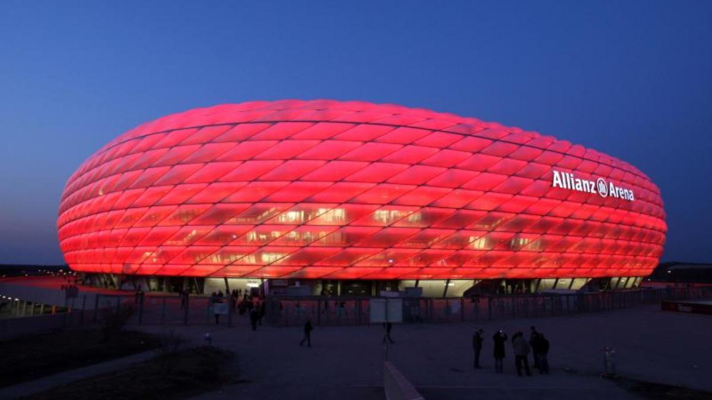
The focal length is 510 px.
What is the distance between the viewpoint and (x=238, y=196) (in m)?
40.2

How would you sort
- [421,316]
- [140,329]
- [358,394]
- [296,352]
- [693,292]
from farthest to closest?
1. [693,292]
2. [421,316]
3. [140,329]
4. [296,352]
5. [358,394]

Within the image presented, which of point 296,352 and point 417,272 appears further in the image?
point 417,272

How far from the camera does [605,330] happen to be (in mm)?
23812

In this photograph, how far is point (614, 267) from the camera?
56.4m

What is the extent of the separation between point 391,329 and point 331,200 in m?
17.8

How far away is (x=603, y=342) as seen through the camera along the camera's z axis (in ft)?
65.8

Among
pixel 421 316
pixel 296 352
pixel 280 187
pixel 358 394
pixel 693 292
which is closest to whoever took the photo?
pixel 358 394

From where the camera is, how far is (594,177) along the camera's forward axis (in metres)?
52.5

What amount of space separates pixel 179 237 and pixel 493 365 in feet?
105

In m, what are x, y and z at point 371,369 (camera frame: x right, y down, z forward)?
(0.42, 4.73, 14.21)

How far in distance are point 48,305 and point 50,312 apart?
5.83ft

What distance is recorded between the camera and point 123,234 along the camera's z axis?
147ft

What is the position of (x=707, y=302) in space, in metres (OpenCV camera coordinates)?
(25.82, 7.54, 37.41)

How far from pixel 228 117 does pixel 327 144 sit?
30.6 feet

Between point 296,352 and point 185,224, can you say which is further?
point 185,224

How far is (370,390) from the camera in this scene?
11531 millimetres

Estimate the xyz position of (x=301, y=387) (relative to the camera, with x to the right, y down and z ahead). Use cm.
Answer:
(-127, 436, 1180)

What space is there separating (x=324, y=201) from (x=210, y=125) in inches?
489

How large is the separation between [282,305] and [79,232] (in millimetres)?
36706

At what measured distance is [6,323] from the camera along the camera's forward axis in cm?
1978

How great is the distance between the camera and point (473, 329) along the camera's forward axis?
24.2 meters

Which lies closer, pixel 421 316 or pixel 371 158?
pixel 421 316
